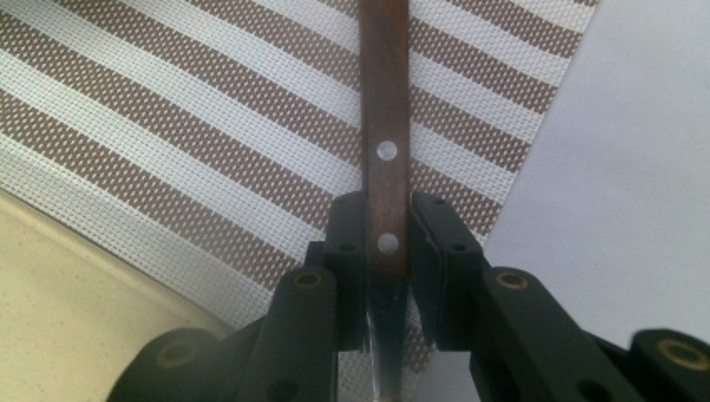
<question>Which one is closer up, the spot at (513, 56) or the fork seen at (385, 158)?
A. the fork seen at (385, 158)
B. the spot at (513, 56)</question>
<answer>A</answer>
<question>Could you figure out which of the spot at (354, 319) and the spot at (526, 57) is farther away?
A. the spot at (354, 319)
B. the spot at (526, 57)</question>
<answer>B</answer>
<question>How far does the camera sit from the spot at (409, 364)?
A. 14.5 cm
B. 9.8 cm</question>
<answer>B</answer>
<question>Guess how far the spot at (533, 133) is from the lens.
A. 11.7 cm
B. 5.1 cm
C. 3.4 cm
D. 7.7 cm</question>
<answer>A</answer>
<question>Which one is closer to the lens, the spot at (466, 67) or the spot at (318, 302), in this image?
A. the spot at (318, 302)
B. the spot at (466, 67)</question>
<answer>A</answer>
